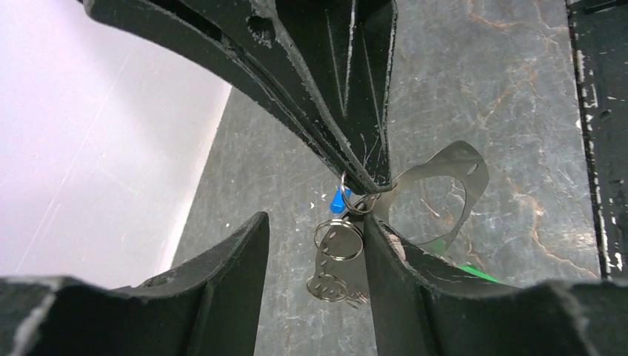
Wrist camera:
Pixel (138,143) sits twenty-seven inches from the camera.
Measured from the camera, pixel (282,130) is twenty-five inches away.
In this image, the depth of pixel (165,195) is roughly twenty-eight inches.
